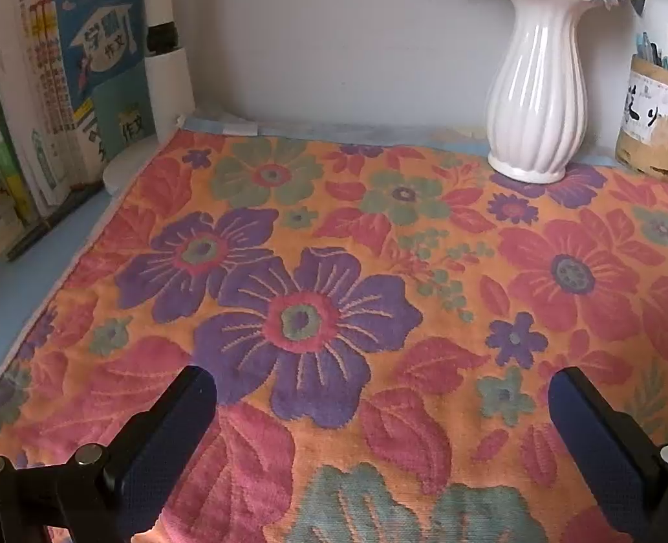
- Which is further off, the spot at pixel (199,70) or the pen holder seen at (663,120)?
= spot at pixel (199,70)
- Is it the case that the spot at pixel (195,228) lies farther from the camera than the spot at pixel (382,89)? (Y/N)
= N
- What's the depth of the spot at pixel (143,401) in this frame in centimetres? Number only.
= 16.5
